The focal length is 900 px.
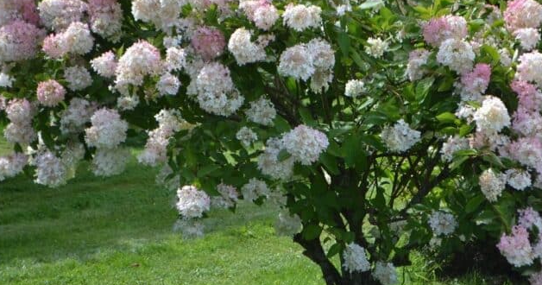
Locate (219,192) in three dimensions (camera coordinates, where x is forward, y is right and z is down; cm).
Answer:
(329, -19, 18)

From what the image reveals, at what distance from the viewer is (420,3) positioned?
3673 millimetres

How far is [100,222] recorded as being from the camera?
7363 millimetres

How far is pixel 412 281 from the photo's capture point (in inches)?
210

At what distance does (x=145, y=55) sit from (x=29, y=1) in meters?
0.66

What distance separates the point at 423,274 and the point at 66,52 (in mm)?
2999

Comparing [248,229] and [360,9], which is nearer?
[360,9]

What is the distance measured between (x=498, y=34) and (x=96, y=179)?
6.37 metres

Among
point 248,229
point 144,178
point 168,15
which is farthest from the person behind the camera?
point 144,178

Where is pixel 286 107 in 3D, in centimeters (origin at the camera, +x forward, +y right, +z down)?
(364, 6, -14)

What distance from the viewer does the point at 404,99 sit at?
133 inches

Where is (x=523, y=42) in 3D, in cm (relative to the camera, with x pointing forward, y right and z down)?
(316, 90, -36)

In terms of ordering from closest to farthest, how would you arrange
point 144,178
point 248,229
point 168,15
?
point 168,15, point 248,229, point 144,178

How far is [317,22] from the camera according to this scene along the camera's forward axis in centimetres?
307

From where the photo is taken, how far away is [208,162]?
10.5ft

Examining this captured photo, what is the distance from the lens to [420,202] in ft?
11.9

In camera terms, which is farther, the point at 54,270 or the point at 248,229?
the point at 248,229

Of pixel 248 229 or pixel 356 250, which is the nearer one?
pixel 356 250

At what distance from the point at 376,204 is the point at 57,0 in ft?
4.85

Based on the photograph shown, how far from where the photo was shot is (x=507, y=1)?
12.6 ft

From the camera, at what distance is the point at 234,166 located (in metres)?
3.32

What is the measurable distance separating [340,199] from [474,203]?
0.61 m

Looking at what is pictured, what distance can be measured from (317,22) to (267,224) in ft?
14.2
